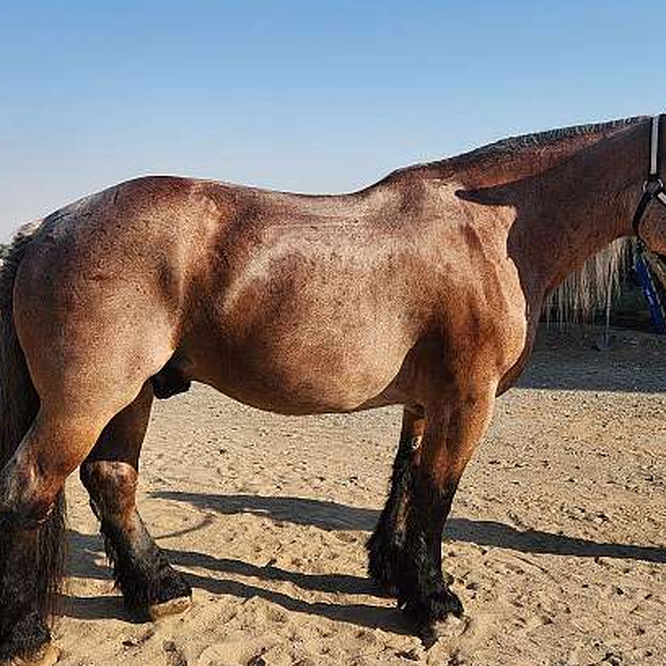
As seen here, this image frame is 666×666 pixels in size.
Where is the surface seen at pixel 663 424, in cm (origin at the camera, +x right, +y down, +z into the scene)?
(390, 107, 853)

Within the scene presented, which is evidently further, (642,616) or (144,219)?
(642,616)

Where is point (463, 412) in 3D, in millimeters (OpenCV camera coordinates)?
(598, 367, 3339)

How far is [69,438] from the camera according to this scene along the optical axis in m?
2.97

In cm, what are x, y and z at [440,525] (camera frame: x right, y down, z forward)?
(52, 93, 350)

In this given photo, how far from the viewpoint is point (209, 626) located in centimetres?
351

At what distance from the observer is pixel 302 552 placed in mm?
4514

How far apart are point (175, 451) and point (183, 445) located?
1.07ft

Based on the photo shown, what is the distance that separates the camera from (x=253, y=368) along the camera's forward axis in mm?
3185

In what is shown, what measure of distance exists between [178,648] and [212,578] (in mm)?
824

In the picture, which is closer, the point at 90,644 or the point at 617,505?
the point at 90,644

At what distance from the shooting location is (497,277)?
336cm

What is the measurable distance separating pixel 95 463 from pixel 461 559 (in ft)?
7.37

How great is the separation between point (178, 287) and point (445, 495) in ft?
5.17

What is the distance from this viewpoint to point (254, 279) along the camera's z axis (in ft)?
10.1

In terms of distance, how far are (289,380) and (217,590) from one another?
4.79 feet

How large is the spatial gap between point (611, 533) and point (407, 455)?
1839mm

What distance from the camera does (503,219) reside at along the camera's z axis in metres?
3.50

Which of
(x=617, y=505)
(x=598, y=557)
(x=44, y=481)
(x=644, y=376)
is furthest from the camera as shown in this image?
(x=644, y=376)

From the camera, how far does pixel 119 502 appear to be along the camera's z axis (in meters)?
3.58

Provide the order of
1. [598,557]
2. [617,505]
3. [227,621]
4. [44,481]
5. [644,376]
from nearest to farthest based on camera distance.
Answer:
[44,481] < [227,621] < [598,557] < [617,505] < [644,376]

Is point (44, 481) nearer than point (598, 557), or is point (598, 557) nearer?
point (44, 481)

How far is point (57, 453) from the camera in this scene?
9.79 feet
